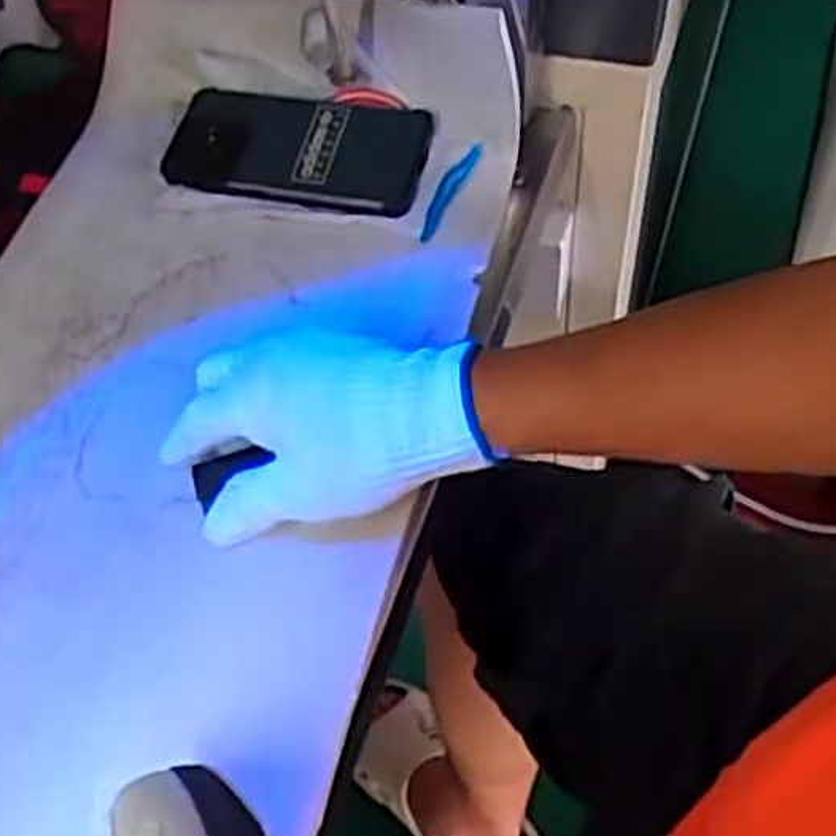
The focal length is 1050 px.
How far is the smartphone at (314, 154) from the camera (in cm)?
66.4
